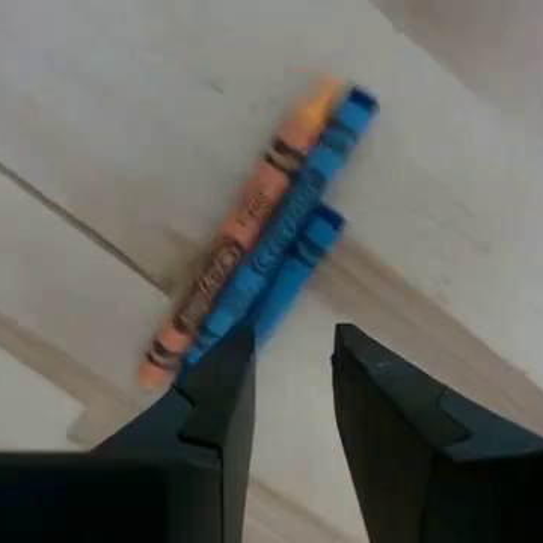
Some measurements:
* **L/R of the blue crayon at (355,112) w.r.t. gripper:** right
